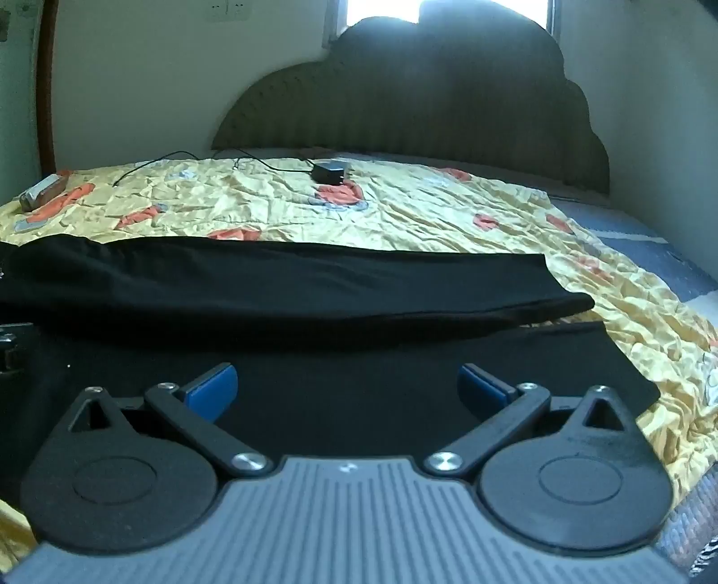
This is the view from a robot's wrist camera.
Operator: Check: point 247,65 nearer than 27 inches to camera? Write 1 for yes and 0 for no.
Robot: 0
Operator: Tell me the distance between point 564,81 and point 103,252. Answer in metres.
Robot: 1.909 metres
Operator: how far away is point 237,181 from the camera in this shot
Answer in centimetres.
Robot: 60.1 centimetres
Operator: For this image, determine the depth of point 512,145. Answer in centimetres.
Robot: 131.0 centimetres
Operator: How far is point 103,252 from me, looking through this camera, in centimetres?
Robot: 33.2 centimetres
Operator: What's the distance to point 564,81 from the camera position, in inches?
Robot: 46.8 inches
